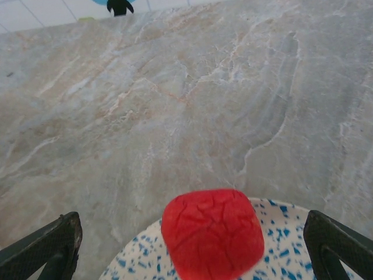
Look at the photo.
the speckled plate near 279,257 along-axis offset from the jaw tips: 3.8cm
fingertip-to-speckled plate near 279,257 lateral offset: right by 6.2cm
the red fruit near 212,234 left-right offset from the jaws: right by 1.1cm
